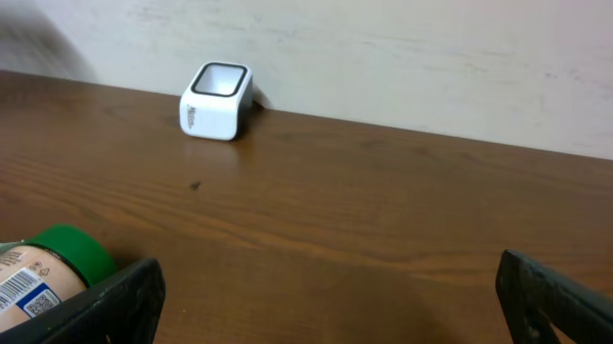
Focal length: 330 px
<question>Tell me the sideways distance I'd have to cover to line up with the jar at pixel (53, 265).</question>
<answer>17 centimeters to the left.</answer>
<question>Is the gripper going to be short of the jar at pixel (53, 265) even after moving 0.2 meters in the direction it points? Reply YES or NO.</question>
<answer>NO.</answer>
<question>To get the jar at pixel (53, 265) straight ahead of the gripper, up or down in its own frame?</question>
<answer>Down.</answer>
